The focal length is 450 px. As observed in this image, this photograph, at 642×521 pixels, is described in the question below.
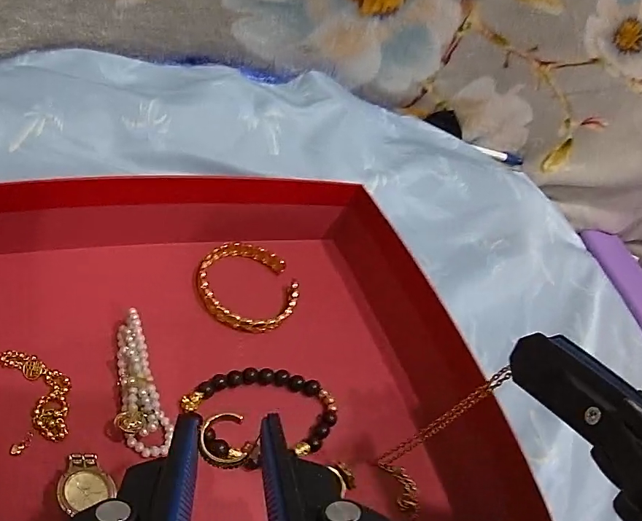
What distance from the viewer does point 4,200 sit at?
0.585ft

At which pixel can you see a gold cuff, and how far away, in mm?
(247, 289), 248 mm

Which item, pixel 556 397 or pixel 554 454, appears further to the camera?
pixel 554 454

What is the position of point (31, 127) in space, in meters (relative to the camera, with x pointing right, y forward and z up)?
(-0.196, 0.258, 0.101)

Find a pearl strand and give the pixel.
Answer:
[138, 380]

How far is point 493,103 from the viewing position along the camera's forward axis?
476mm

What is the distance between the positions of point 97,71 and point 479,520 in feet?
1.37

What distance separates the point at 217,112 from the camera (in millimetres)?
322

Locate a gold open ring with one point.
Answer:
(223, 446)

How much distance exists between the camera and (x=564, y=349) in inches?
5.08

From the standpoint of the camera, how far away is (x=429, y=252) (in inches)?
13.30

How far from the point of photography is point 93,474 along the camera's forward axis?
13.2cm

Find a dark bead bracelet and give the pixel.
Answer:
(284, 391)

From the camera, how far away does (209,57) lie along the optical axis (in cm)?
38.5

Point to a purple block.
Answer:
[630, 293]

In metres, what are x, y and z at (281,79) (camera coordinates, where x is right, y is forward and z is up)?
(-0.031, 0.406, 0.174)

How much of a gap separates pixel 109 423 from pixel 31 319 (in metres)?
0.07

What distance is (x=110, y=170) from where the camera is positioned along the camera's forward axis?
0.27 metres

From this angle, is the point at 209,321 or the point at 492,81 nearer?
the point at 209,321

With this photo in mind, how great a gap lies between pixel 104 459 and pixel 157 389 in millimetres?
42

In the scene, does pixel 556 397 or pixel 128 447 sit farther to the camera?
pixel 128 447

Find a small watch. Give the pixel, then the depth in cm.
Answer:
(83, 487), 12.6 cm

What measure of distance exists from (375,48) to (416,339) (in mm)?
298
